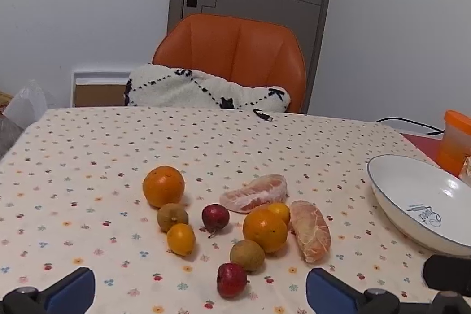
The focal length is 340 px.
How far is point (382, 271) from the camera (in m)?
0.27
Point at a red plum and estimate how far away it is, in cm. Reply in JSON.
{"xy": [231, 279], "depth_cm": 23.2}
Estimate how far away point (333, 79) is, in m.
1.63
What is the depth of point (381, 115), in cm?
128.6
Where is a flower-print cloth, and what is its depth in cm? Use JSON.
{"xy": [115, 171], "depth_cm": 37.5}
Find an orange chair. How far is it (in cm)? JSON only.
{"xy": [232, 58], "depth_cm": 99.5}
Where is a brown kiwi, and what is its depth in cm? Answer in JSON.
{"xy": [246, 255], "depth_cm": 25.4}
